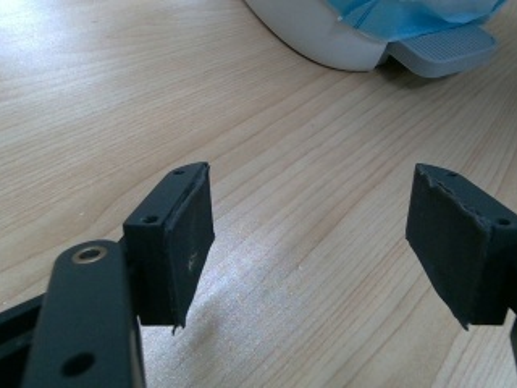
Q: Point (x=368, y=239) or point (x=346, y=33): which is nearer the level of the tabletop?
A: point (x=368, y=239)
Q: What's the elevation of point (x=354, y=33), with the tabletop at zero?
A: roughly 31 mm
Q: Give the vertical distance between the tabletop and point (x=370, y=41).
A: roughly 27 mm
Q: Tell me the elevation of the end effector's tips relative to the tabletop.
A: roughly 47 mm
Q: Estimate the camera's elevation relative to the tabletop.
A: roughly 137 mm
